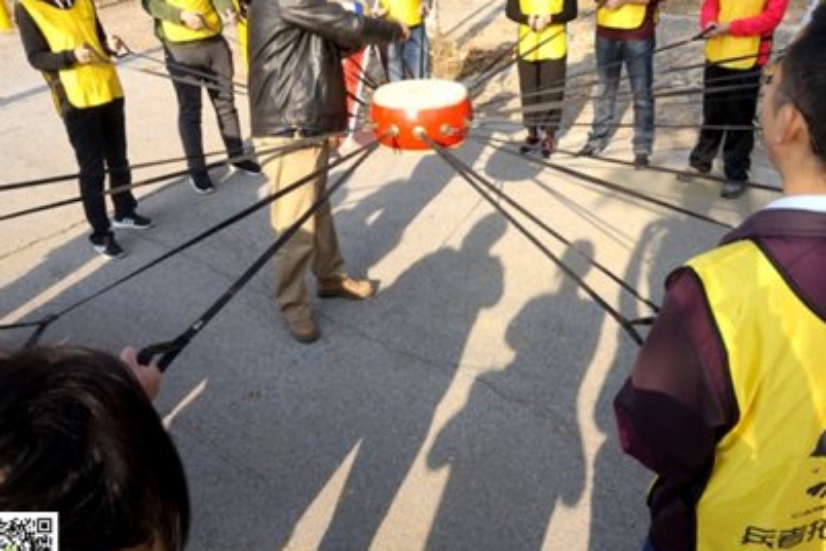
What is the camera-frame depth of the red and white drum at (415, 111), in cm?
220.9
